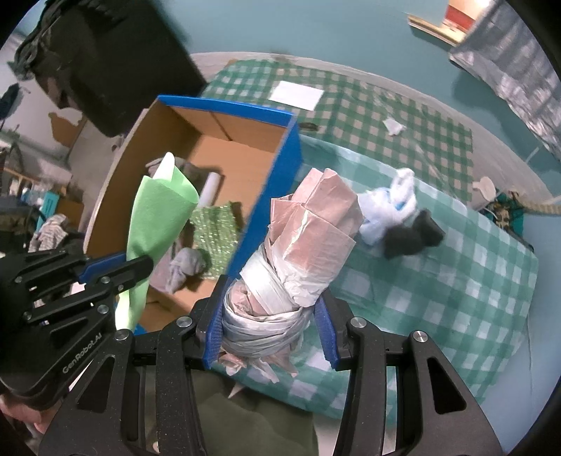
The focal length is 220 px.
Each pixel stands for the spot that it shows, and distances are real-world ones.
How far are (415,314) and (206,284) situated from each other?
1.012 feet

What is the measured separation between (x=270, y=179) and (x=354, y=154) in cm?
16.7

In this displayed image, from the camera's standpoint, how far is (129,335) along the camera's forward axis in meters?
0.062

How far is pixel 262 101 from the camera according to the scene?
74.9 centimetres

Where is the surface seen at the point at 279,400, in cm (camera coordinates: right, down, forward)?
(1.3, 26.2, 24.9)

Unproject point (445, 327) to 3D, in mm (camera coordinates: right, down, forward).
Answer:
(263, 153, 221)

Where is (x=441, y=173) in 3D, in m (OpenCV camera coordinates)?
(0.586, -0.182, 0.557)

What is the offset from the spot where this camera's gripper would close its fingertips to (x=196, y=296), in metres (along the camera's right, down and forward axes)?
(-0.115, 0.069, 0.172)

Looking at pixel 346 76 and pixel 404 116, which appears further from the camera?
pixel 346 76

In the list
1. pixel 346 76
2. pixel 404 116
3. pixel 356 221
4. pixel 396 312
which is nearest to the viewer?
pixel 356 221

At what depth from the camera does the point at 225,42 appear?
709mm

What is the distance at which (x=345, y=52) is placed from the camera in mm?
569

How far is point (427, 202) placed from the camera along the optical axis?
0.851ft

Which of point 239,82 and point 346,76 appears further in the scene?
point 239,82

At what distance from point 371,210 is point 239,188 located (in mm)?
189

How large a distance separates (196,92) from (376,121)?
100.1cm

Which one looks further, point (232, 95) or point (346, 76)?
point (232, 95)

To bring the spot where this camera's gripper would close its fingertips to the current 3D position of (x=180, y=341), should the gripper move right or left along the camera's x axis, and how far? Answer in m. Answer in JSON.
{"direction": "left", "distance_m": 0.034}

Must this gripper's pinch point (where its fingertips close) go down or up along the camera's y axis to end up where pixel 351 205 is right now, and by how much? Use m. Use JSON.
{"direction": "up", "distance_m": 0.046}

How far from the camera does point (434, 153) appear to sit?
0.574 meters

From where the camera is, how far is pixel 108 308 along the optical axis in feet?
0.282

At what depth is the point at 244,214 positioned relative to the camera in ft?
1.009

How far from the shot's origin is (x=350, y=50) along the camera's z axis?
0.549 meters

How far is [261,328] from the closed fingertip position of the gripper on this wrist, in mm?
42

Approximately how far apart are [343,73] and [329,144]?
2.054ft

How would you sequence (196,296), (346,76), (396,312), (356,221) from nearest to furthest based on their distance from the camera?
(356,221) < (396,312) < (196,296) < (346,76)

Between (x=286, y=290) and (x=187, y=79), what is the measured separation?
1281mm
